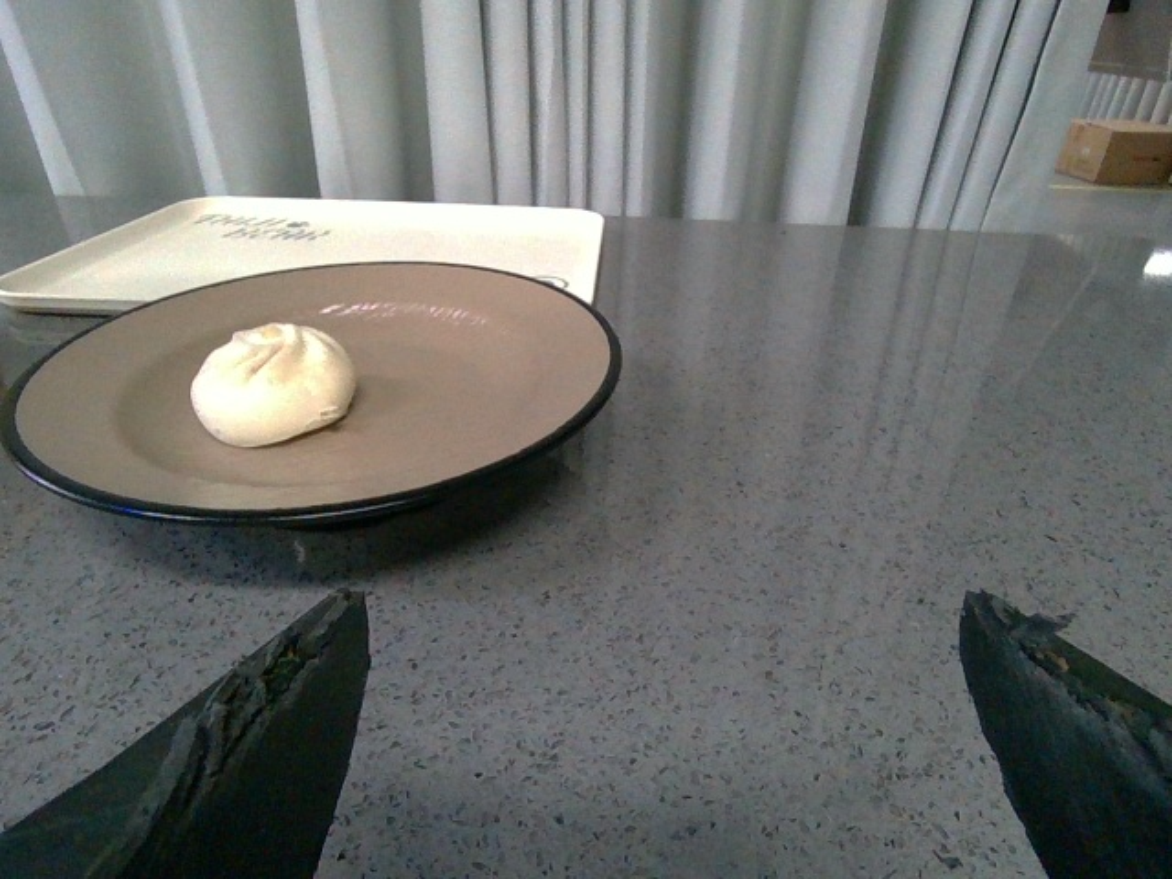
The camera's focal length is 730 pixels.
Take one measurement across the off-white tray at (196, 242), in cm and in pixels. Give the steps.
Actual span ≈ 40.0 cm
Edge pixels: (47, 257), (600, 245)
Span in the image = √((600 - 47)² + (257 - 245)²) = 553 px
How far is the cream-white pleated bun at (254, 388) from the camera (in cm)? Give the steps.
Actual span ≈ 5.8 cm
Edge pixels: (195, 408), (348, 357)
Span in the image = √((348 - 195)² + (408 - 357)²) = 161 px
Distance = focal length · actual span / span in the image = 730 · 5.8 / 161 = 26.3 cm
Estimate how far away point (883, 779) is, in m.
0.185
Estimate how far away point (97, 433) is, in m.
0.245
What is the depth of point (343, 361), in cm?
28.4
